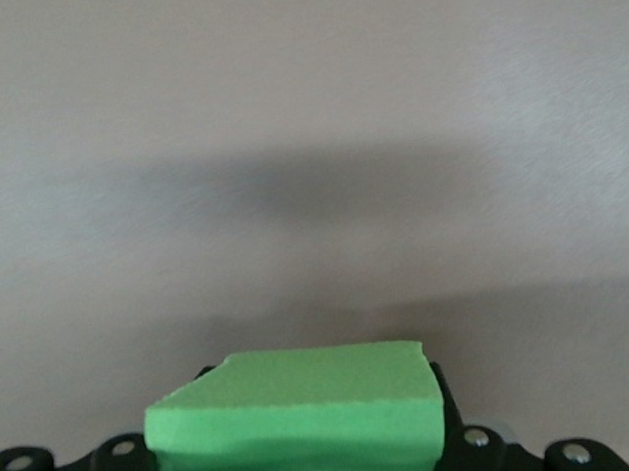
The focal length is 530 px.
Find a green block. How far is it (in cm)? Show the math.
Pixel: (332, 430)
Edge pixels: (145, 430), (442, 430)
Apparent span = 442 − 145 = 297 px
Actual span ≈ 5.9 cm
Depth = focal length × actual span / apparent span = 530 × 5.9 / 297 = 10.5 cm
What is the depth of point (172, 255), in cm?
22.8
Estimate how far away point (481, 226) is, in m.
0.204
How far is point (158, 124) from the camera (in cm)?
22.7
